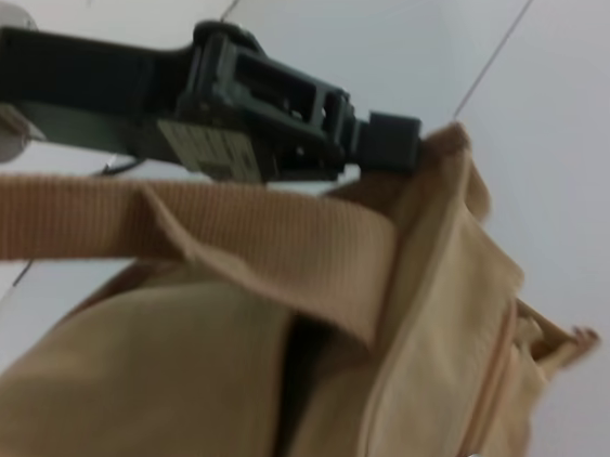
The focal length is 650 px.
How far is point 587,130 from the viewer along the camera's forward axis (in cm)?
61.0

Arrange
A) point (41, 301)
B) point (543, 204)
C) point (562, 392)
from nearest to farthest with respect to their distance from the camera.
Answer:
point (562, 392)
point (543, 204)
point (41, 301)

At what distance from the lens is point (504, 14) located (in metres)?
0.705

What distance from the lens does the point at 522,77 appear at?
25.96 inches

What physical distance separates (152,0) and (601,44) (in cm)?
50.1

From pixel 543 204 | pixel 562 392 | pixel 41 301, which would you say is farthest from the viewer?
pixel 41 301

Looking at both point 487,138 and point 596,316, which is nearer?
point 596,316

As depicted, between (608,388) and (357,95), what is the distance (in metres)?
0.381

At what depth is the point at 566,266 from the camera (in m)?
0.555

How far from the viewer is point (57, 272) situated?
743 mm

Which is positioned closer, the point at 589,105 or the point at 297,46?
the point at 589,105

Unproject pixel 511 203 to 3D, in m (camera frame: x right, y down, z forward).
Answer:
(0.188, -0.023, 0.598)

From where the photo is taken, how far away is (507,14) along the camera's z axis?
703mm

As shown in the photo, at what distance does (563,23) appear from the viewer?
676 mm

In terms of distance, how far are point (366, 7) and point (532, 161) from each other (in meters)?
0.292

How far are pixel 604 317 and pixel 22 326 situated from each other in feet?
1.942

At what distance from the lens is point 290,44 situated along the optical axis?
2.577 feet

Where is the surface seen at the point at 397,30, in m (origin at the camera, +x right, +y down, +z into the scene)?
(0.103, -0.222, 0.740)

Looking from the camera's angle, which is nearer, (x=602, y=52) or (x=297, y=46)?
(x=602, y=52)

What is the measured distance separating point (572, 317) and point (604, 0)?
1.141ft

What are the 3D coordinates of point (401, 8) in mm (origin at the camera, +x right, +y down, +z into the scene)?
(110, -253, 756)

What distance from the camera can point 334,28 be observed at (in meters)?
0.775

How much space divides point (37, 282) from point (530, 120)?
55.4 centimetres
